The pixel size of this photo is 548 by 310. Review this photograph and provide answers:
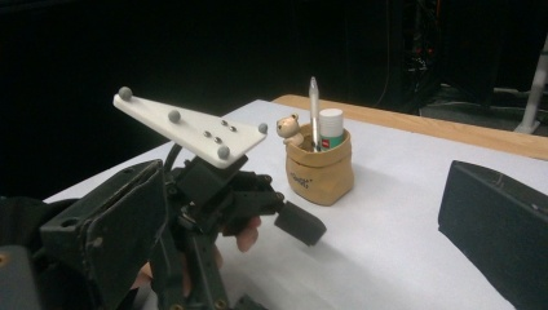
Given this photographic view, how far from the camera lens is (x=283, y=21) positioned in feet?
4.691

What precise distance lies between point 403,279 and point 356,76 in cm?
148.6

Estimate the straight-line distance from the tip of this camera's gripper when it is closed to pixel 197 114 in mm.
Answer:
103

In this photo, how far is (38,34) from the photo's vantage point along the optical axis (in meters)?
0.825

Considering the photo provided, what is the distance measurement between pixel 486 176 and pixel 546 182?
0.330 m

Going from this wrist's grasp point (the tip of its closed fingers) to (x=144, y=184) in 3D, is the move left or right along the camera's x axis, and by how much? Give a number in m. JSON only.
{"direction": "left", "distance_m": 0.043}

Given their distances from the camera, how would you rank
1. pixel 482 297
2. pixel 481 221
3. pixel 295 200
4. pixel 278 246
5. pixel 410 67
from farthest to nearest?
pixel 410 67, pixel 295 200, pixel 278 246, pixel 482 297, pixel 481 221

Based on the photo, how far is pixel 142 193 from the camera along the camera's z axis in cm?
7.4

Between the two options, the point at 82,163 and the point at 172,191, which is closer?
the point at 172,191

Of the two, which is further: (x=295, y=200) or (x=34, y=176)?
(x=34, y=176)

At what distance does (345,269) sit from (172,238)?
16.4 centimetres

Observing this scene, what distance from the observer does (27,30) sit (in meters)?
0.810

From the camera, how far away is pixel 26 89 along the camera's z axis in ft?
2.737

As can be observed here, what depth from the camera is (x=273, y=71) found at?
145.3 cm

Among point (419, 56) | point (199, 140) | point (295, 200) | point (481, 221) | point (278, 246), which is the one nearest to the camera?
point (481, 221)

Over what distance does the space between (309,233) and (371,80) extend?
1.484 m

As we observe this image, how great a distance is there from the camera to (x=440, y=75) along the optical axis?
6.236 ft

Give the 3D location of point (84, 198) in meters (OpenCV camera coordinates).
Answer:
(-0.044, 0.010, 0.065)

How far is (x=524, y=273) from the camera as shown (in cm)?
6.3

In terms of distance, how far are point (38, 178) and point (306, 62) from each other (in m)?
1.381

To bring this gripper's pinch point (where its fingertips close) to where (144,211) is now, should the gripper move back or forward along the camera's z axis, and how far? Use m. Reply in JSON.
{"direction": "back", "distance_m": 0.038}

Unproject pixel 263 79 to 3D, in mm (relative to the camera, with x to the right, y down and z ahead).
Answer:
(-53, -379, 1414)

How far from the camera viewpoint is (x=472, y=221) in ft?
0.245

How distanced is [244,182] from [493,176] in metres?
0.178

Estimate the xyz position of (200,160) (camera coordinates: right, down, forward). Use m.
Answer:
(-0.046, 0.004, 0.179)

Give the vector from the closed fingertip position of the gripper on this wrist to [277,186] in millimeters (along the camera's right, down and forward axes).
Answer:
(-4, 38, 277)

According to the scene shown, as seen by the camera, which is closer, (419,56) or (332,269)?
(332,269)
